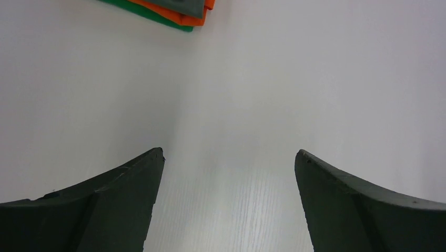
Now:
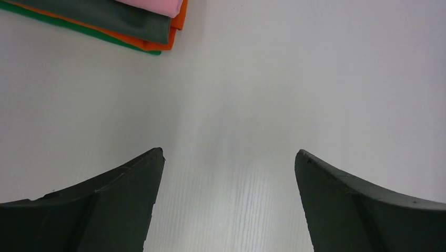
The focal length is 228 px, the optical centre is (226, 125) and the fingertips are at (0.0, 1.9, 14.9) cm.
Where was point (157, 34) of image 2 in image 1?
[194, 8]
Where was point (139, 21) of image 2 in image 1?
out of view
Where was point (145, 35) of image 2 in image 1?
[184, 8]
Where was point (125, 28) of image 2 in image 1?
[167, 1]
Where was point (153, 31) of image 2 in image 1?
[191, 5]
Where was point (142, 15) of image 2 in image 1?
out of view
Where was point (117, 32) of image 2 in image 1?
[159, 5]
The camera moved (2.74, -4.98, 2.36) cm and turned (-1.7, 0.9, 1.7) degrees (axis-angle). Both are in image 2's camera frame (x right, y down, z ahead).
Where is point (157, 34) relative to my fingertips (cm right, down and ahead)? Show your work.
Match in image 1: (194, 8)
Lens distortion: small
Without the rotation = (194, 8) rotated by (1.7, -0.9, -1.7) degrees = (186, 0)
Parallax in y = 0 - 34 = -34 px
Pixels from centre = 0 - 125 = -125 px
Depth = (focal length * move down - pixels from centre * move ahead) / parallax = (228 * (-4.98) - (-125) * 2.36) / (-34) = (-1135.44 - (-295)) / (-34) = -840.44 / (-34) = 24.7 cm
Right of the camera: about -7.5 cm
Down from the camera: about -10.0 cm
From the fingertips = (right, down, depth) - fingertips = (-7.5, -10.0, 24.7) - (0.0, 1.9, 14.9) = (-7.5, -11.9, 9.8) cm
Between the fingers? no
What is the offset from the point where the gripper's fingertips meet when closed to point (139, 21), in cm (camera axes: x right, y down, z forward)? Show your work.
Match in image 1: out of view, so can't triangulate
Depth: about 23.1 cm
Right of the camera: about -8.9 cm
Down from the camera: about -10.7 cm
From the fingertips = (right, down, depth) - fingertips = (-8.9, -10.7, 23.1) - (0.0, 1.9, 14.9) = (-8.9, -12.6, 8.2) cm
Between the fingers? no
